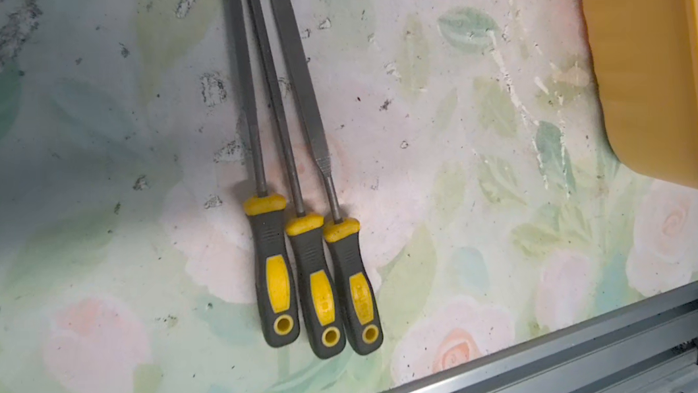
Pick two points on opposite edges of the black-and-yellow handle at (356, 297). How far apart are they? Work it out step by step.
True size: about 5.9 cm
Endpoints: (339, 222), (369, 352)
Apparent size = sqrt((369 - 339)^2 + (352 - 222)^2) = 133 px
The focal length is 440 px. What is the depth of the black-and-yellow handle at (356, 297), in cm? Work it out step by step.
Depth = focal length * true size / apparent size = 440 * 5.9 / 133 = 19.5 cm
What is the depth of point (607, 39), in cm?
22.7
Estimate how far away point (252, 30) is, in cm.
17.3
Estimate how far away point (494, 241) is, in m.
0.239
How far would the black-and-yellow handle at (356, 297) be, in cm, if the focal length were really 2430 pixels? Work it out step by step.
Depth = focal length * true size / apparent size = 2430 * 5.9 / 133 = 107.8 cm
